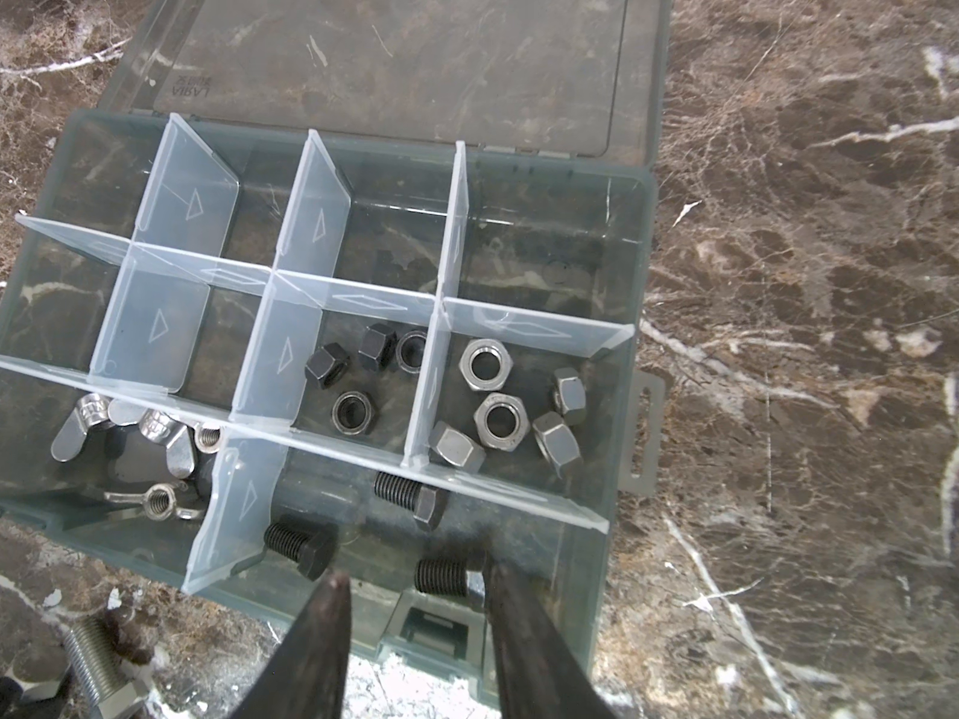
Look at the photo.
Question: If this photo were rotated 90 degrees clockwise, would the silver threaded bolt at x=86, y=644 be below or above the small black hex nut at x=327, y=363?
A) above
B) below
Answer: A)

Question: Using screen coordinates where y increases downward, is the dy needed to move a cursor from the small black hex nut at x=327, y=363 to the silver threaded bolt at x=86, y=644 positive or negative?
A) positive
B) negative
Answer: A)

Question: Of the two ends of the x-interval covering the small black hex nut at x=327, y=363 and the silver threaded bolt at x=86, y=644, which, right or left, is set by the small black hex nut at x=327, y=363?
A) left
B) right
Answer: B)

